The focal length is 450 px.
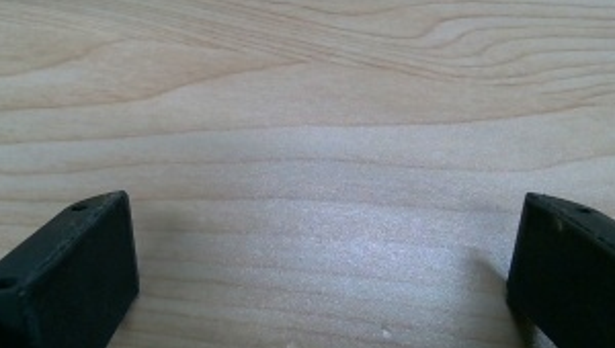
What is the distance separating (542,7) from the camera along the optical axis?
0.148m

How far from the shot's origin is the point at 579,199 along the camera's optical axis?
114 mm

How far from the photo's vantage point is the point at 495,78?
0.433 ft

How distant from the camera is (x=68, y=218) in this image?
7.3 centimetres

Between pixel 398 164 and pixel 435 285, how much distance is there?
0.105ft

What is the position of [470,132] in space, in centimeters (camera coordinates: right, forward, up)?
(4.3, 12.2, 1.1)

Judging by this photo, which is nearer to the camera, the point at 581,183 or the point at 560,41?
the point at 581,183

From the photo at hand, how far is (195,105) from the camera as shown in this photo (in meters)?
0.123

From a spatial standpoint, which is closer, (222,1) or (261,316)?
(261,316)

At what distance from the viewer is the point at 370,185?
0.370ft

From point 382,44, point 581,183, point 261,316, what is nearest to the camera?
point 261,316

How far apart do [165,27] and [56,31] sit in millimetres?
33

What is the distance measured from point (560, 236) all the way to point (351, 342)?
45mm

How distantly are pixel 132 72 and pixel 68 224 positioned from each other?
0.225 feet

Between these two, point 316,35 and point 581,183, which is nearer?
point 581,183

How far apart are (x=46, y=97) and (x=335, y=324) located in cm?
9.9

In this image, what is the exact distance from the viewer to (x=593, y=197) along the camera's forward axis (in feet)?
0.374

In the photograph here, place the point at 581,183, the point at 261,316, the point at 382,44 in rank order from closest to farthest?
the point at 261,316
the point at 581,183
the point at 382,44

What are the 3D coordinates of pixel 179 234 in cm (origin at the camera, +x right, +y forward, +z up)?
(-3.0, 10.4, -1.4)

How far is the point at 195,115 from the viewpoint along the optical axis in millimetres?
121

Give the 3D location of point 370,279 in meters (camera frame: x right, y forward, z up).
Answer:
(0.014, 0.101, -0.024)

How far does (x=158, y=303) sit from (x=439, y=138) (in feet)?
0.269

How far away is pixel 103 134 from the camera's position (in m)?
0.116
